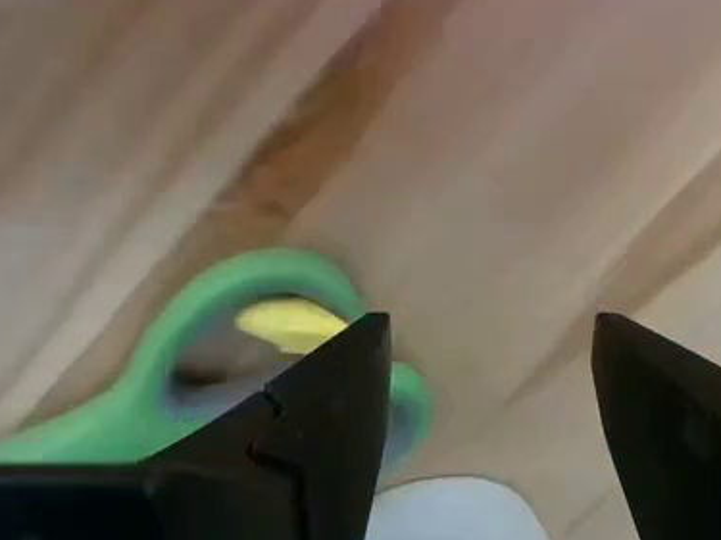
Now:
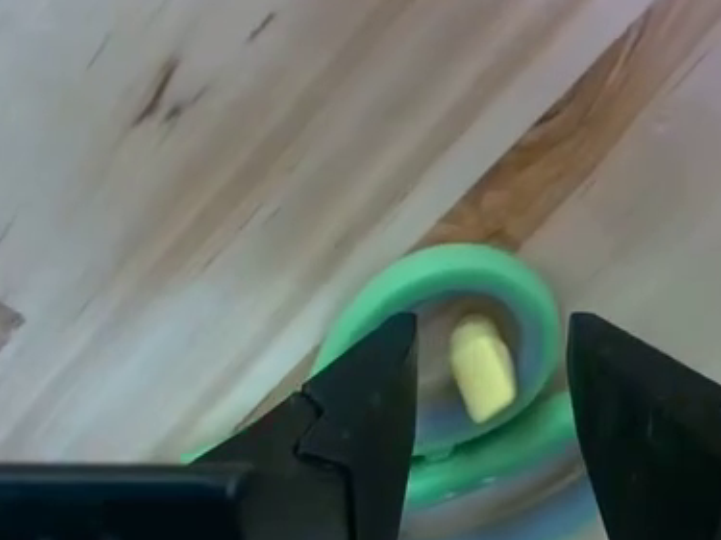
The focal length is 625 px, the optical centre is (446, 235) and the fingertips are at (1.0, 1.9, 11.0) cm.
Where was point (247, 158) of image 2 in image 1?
out of view
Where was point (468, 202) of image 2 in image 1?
[238, 182]
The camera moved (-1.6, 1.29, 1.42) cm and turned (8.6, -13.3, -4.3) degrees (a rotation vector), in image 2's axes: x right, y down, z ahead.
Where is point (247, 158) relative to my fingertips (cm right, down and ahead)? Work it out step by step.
Match in image 1: out of view, so can't triangulate
Depth by eye: about 11.3 cm
Right of the camera = (x - centre x) * depth / focal length = (247 - 446) * 11.3 / 625 = -3.6 cm
Down from the camera = (y - centre y) * depth / focal length = (158 - 235) * 11.3 / 625 = -1.4 cm
From the fingertips = (right, down, depth) - fingertips = (-3.6, -1.4, 11.3) - (1.0, 1.9, 11.0) = (-4.6, -3.3, 0.3) cm
Would closing now pinch that exact spot? no
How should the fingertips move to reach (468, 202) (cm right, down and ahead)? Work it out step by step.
Match in image 1: (238, 182)
Lens distortion: small
With the camera's turn undone = (238, 182) rotated by (-8.6, 13.3, 4.3) degrees = (391, 267)
Shift in x = 391 - 468 = -77 px
Pixels from centre = 391 - 446 = -55 px
Depth = (focal length * move right - pixels from centre * move ahead) / shift = (625 * (-1.6) - (-55) * 1.42) / (-77) = (-1000 - (-78.1)) / (-77) = -921.9 / (-77) = 12.0 cm
Right of the camera = (x - centre x) * depth / focal length = (468 - 446) * 12.0 / 625 = 0.4 cm
Down from the camera = (y - centre y) * depth / focal length = (202 - 235) * 12.0 / 625 = -0.6 cm
From the fingertips = (right, down, depth) - fingertips = (0.4, -0.6, 12.0) - (1.0, 1.9, 11.0) = (-0.6, -2.5, 1.0) cm
Would closing now pinch that exact spot? no
